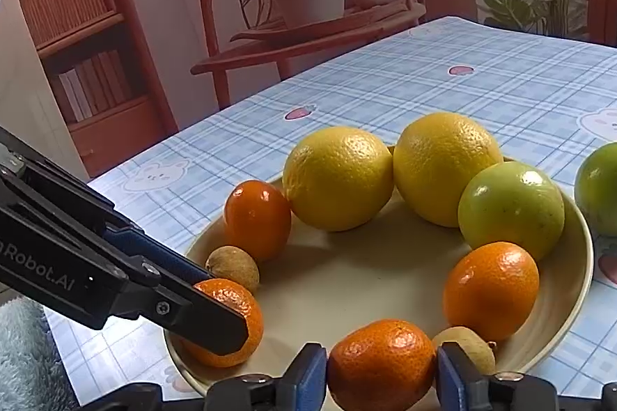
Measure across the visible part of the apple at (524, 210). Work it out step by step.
Real size: about 4.6 cm
Endpoints: (460, 198), (564, 218)
Apparent size = sqrt((564 - 460)^2 + (218 - 198)^2) = 106 px
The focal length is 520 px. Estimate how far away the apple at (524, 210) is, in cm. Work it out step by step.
Distance from the camera = focal length * real size / apparent size = 520 * 4.6 / 106 = 22.6 cm
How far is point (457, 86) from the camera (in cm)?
45.1
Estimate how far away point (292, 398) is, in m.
0.10
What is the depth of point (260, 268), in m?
0.27
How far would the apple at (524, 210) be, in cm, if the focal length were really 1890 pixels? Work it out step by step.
Distance from the camera = focal length * real size / apparent size = 1890 * 4.6 / 106 = 82.0 cm
